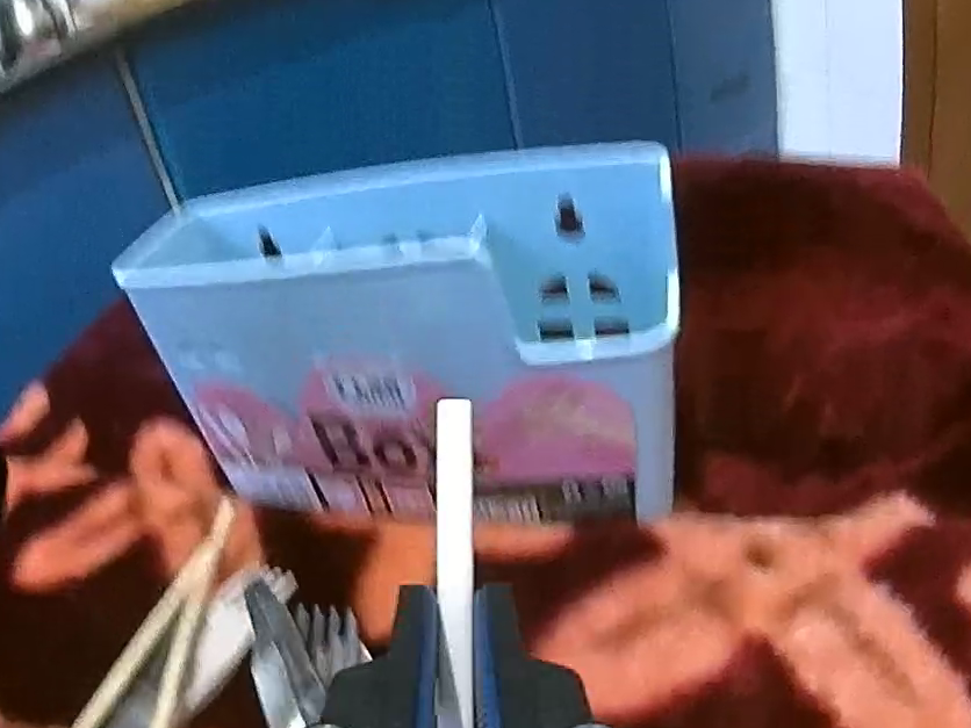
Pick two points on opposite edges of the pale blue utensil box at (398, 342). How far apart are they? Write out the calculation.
Actual size ≈ 12.8 cm
Edges: (390, 168), (407, 514)
Apparent size = √((407 - 390)² + (514 - 168)²) = 346 px
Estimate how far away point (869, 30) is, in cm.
104.9
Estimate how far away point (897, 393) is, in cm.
25.1
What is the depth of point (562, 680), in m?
0.095
